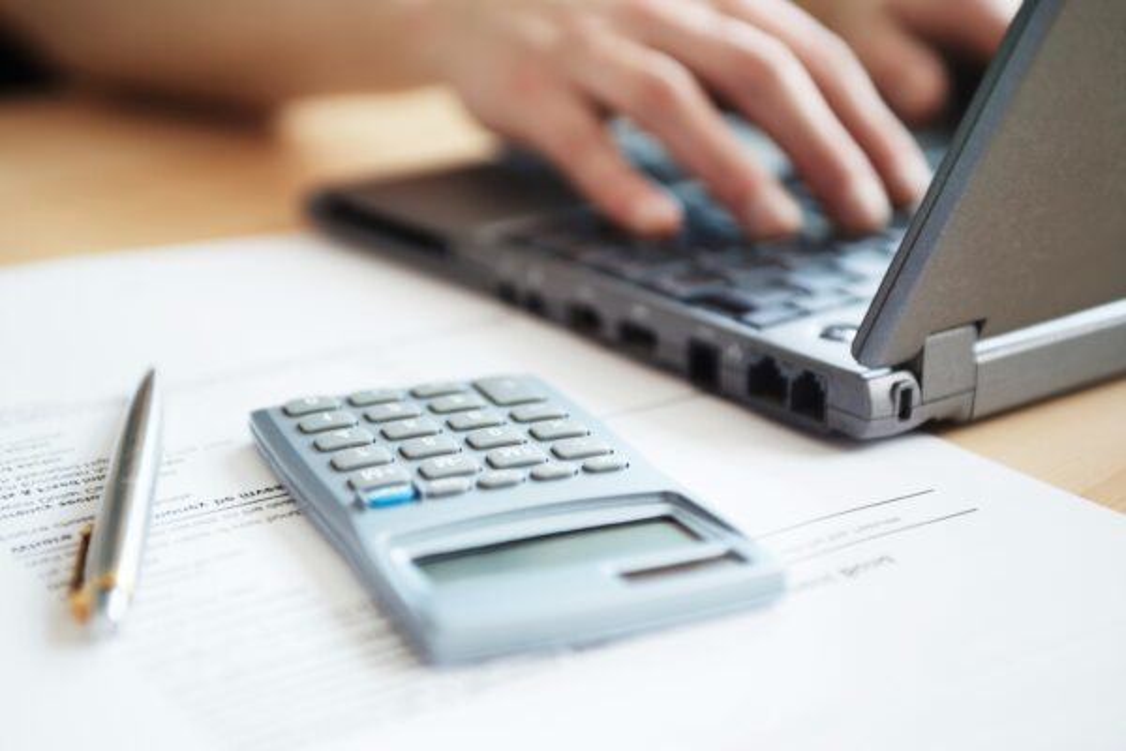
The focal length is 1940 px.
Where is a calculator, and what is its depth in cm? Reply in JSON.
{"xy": [503, 519], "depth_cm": 42.3}
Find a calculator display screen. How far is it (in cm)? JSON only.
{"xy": [558, 551], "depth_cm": 41.4}
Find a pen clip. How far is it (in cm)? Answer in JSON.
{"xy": [81, 579], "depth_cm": 41.4}
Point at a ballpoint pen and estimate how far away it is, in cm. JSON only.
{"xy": [121, 519], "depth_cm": 42.4}
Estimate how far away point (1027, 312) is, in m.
0.483
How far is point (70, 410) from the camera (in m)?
0.520
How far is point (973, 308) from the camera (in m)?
0.469
